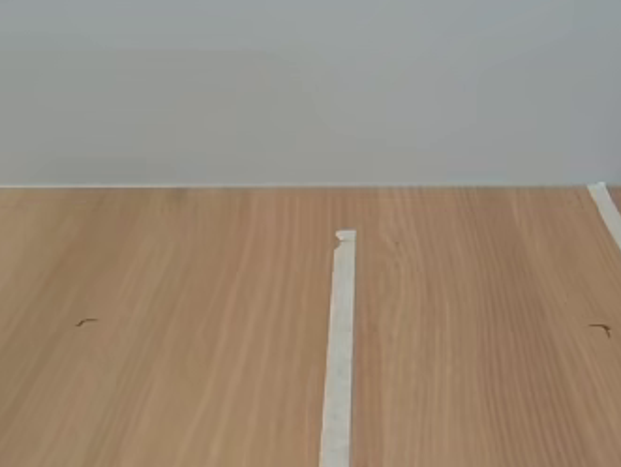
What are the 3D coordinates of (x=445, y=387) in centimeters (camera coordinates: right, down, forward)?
(6.0, 6.8, 31.2)

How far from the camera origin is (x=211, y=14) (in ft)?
1.428

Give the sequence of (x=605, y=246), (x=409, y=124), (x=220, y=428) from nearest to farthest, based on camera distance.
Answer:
(x=220, y=428) < (x=605, y=246) < (x=409, y=124)

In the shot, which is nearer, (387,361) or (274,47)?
(387,361)

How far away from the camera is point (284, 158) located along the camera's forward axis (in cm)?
47.8

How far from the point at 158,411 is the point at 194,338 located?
0.168 ft

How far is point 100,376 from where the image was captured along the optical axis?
0.331 meters

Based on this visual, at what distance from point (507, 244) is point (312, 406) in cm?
16.8

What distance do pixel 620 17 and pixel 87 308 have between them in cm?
33.6

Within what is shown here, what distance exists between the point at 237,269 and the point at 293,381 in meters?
0.099

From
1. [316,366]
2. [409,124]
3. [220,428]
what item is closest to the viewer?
[220,428]

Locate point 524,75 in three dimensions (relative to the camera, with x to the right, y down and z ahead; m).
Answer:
(0.129, -0.094, 0.439)

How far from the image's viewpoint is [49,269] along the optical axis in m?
0.411

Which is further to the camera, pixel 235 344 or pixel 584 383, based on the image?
pixel 235 344

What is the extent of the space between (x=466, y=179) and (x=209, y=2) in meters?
0.190

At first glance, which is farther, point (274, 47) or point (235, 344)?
point (274, 47)

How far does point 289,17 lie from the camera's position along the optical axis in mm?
433

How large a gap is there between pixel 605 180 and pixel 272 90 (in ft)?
0.728

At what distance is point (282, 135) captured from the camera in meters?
0.470

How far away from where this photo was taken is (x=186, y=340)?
1.153 feet

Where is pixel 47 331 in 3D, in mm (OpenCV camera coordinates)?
(-128, 49, 363)

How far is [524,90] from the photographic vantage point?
444 millimetres

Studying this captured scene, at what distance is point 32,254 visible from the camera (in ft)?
1.398
